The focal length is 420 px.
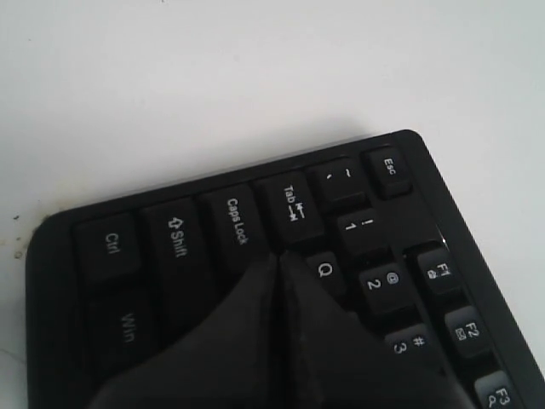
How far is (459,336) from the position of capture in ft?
0.41

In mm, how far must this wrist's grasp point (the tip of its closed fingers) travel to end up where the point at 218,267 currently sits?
21

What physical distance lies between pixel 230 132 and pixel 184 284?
0.226 feet

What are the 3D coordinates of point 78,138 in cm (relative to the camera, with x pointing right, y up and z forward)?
(-7.2, 1.8, 15.9)

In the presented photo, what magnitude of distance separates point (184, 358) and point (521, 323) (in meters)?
0.14

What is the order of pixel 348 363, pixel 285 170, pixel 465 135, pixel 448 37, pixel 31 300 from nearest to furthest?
1. pixel 348 363
2. pixel 31 300
3. pixel 285 170
4. pixel 465 135
5. pixel 448 37

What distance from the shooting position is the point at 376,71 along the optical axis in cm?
19.2

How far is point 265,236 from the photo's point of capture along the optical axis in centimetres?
13.2

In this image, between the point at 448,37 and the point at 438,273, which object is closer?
the point at 438,273

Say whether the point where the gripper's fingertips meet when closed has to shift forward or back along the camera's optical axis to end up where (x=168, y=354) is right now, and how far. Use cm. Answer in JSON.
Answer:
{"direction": "back", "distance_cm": 5.4}

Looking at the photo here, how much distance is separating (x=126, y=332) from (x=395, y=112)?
0.14 meters

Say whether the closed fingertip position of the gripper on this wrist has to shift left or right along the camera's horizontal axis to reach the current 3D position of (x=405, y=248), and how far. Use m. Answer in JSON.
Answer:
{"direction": "right", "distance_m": 0.042}

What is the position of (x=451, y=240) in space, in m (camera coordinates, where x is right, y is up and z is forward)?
(0.060, -0.018, 0.141)

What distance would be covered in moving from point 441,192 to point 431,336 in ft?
0.16

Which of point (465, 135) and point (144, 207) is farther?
point (465, 135)

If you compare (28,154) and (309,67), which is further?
(309,67)

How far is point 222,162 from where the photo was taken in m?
0.16

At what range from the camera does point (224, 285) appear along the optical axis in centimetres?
12.6

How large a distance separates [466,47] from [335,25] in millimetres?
65

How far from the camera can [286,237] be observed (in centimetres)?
13.2

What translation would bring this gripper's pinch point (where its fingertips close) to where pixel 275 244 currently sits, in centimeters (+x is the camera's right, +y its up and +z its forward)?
(0.0, 1.6, 1.2)

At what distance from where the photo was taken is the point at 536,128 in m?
0.19

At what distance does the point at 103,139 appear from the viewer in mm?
160

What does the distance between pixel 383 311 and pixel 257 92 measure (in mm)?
102

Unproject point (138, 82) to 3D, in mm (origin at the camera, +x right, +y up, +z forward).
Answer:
(-54, 43, 172)

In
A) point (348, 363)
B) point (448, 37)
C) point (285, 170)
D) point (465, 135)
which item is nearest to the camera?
point (348, 363)

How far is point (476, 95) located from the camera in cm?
19.4
